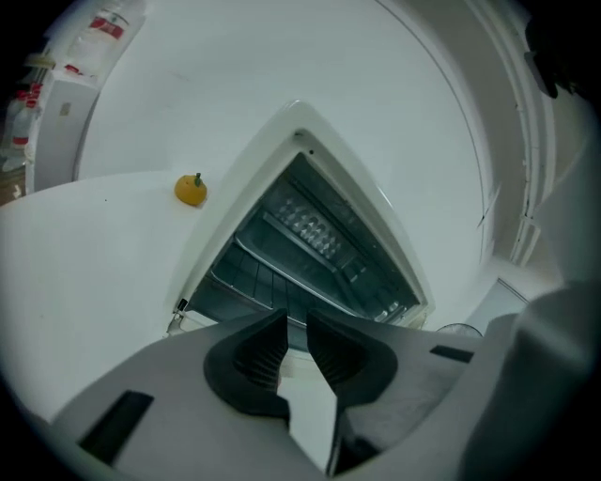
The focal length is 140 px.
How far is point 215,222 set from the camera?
92 millimetres

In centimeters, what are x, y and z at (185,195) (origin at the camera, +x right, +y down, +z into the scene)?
(-32.2, -12.7, 33.0)

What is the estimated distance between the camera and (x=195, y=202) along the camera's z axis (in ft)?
1.180

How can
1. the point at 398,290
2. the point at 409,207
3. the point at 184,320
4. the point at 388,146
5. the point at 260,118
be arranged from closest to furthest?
the point at 184,320 < the point at 398,290 < the point at 260,118 < the point at 388,146 < the point at 409,207

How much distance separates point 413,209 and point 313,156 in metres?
0.744

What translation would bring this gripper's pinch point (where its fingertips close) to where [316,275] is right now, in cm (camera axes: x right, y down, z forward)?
(4.7, 5.6, 32.1)

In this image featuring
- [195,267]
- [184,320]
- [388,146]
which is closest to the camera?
[195,267]

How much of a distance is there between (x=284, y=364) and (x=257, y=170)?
10.13 inches

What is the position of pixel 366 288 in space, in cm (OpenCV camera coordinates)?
(16.7, 12.0, 32.2)

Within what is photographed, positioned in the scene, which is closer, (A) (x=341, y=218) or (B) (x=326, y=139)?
(B) (x=326, y=139)

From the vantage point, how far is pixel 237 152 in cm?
39.9

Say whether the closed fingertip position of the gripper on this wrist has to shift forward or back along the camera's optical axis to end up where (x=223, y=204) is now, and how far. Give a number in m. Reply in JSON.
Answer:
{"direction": "back", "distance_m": 0.022}

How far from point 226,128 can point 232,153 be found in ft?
0.296

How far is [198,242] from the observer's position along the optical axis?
95 mm

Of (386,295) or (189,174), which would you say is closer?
(386,295)

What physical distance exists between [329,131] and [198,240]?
120mm

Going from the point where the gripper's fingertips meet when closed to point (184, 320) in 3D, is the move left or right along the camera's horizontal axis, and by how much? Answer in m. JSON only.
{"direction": "left", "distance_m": 0.145}

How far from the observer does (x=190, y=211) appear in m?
0.337

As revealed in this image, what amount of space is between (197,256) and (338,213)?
15.5 cm

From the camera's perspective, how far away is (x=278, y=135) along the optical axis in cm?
7.5

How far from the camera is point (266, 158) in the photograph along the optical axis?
0.080 m

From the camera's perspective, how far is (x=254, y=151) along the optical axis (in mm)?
77

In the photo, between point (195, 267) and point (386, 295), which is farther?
point (386, 295)

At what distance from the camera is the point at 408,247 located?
0.415 ft

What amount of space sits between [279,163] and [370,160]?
0.539 meters

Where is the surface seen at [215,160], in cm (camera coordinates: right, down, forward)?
(-27.8, -26.8, 39.5)

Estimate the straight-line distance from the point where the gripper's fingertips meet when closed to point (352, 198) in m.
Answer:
0.093
